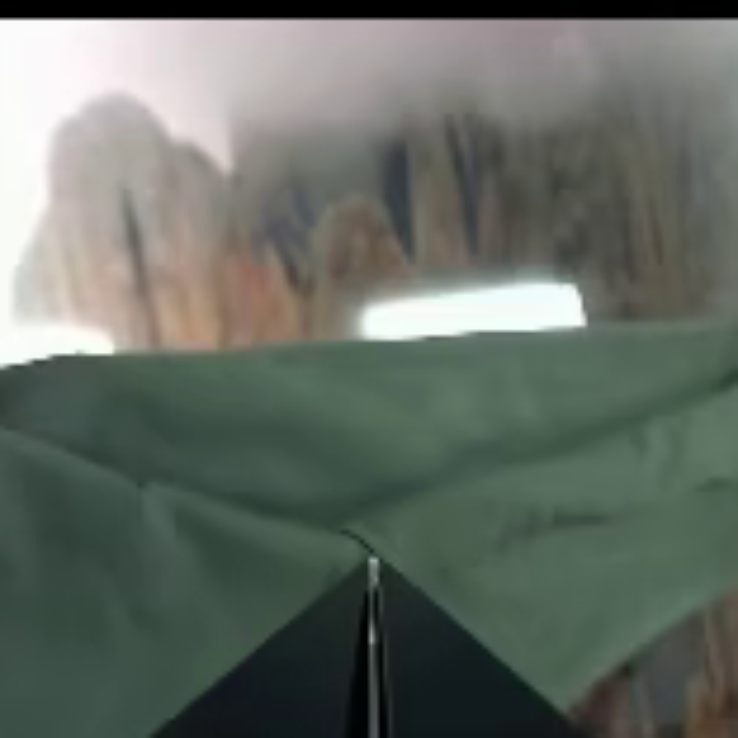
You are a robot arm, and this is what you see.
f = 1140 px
- Depth to the point at (641,305), please. A rough figure will do.
- Approx. 70 cm
- From the camera, how far is the point at (527,229)? A rough figure will do.
- Approx. 63 cm
- Compute the depth of the point at (59,380) in camera coordinates. A rough figure will do.
- Approx. 41 cm
- What's nearer the camera in this picture, the point at (177,78) or the point at (11,395)?
- The point at (11,395)
